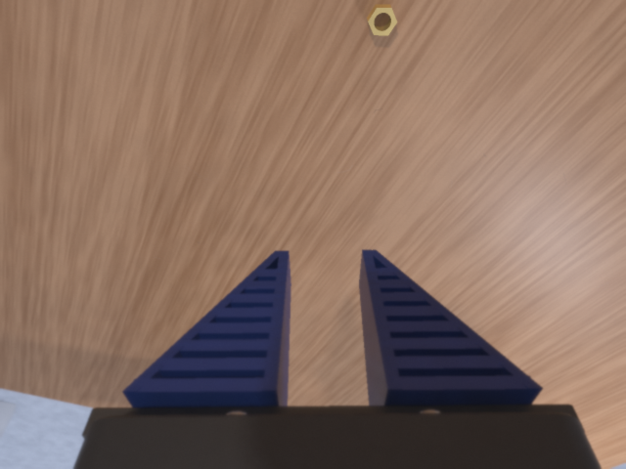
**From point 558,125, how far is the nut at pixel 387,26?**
About 9.4 centimeters.

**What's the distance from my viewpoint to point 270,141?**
About 19.9 centimeters.

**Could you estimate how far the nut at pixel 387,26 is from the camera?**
About 16.0 centimeters.

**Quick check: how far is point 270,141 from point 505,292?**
About 18.1 centimeters.

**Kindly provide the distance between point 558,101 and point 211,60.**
About 15.0 centimeters.

